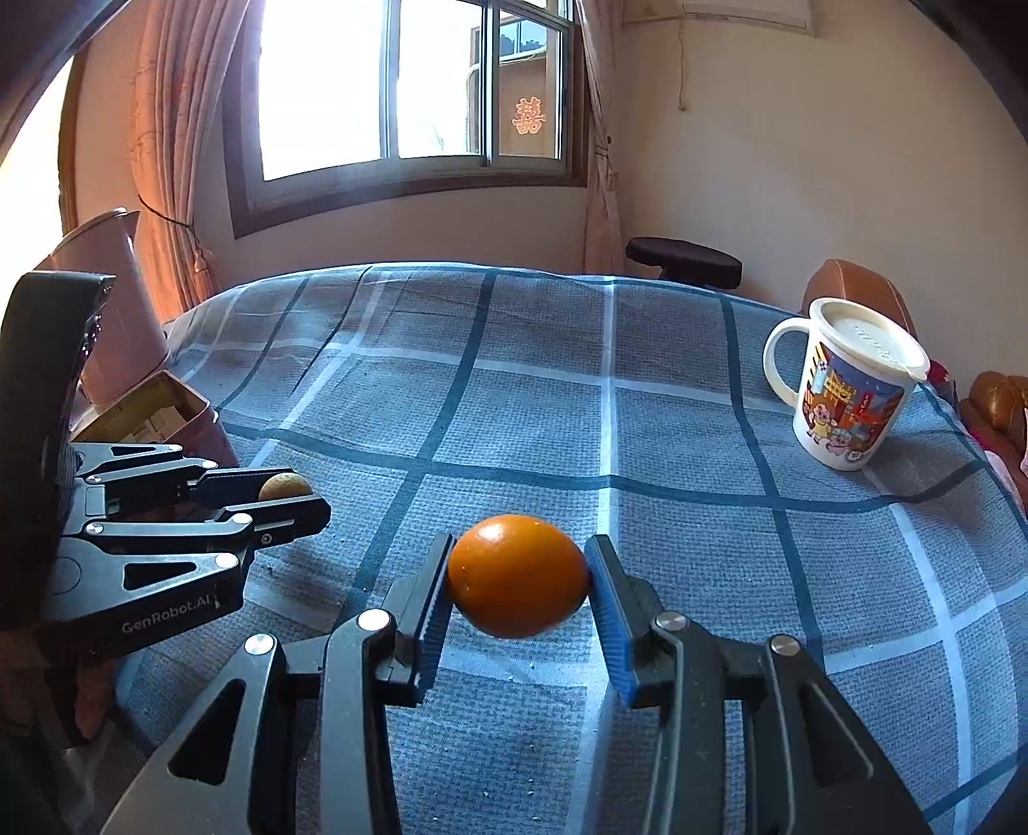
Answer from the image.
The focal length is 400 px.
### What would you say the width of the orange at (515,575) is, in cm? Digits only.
3.3

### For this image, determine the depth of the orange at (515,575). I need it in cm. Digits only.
9.1

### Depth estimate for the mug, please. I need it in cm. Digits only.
19.5

